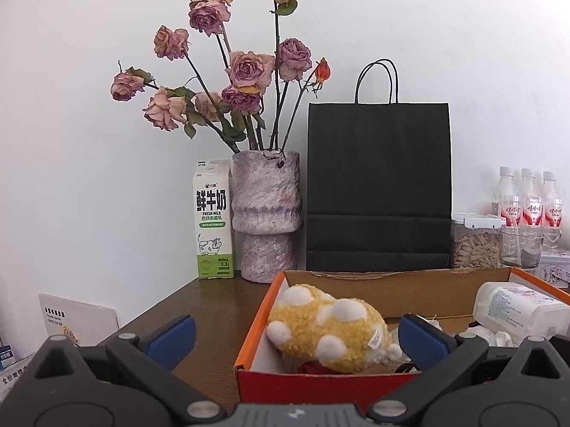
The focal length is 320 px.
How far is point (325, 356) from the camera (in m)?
0.209
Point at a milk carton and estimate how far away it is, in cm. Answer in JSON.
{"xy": [212, 219], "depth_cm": 59.2}
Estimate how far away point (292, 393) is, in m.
0.177
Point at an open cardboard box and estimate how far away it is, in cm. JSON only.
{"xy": [257, 319], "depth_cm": 25.1}
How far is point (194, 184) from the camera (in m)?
0.581
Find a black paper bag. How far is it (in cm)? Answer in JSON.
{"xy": [379, 183], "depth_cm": 52.0}
